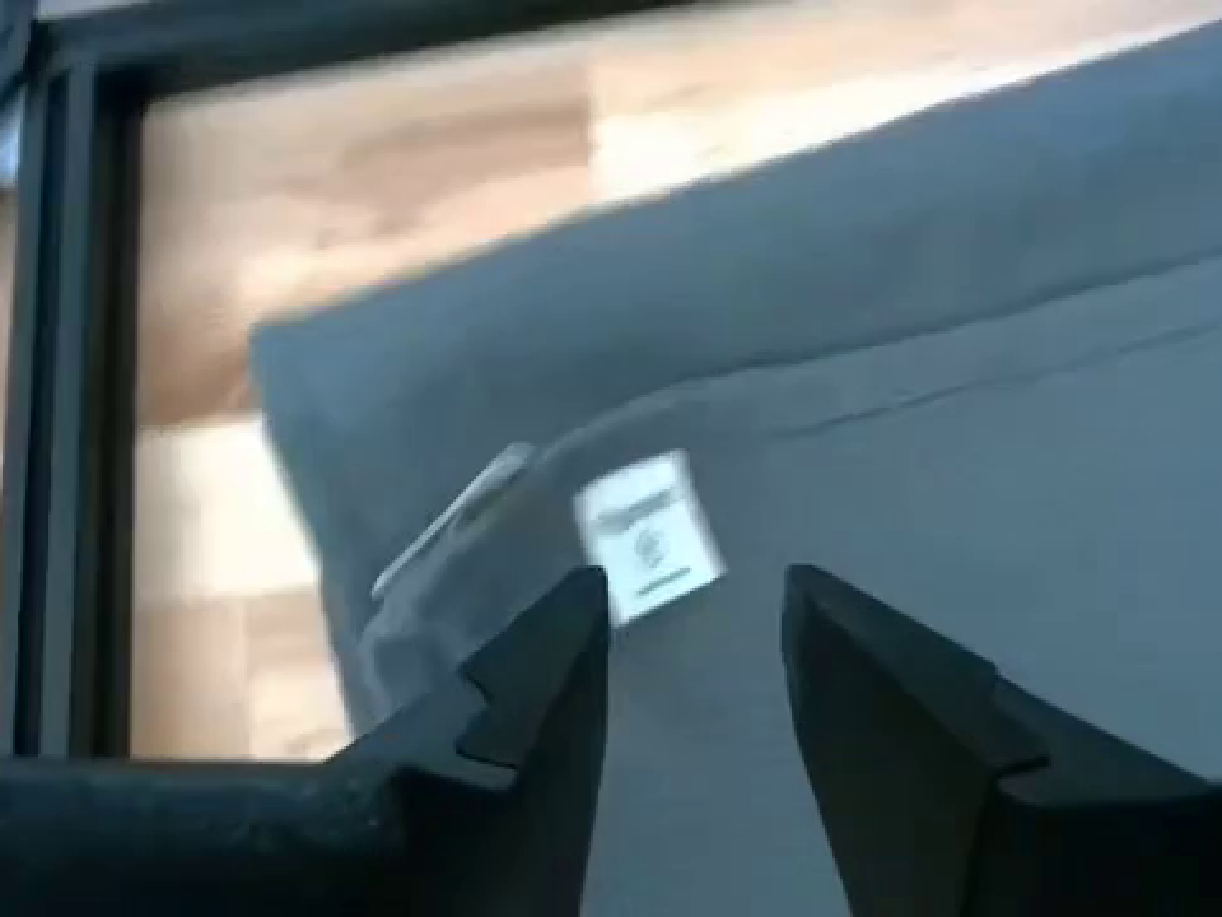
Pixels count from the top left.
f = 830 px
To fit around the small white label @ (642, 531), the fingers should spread 2.7 cm.
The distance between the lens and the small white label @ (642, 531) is 18.6 cm.
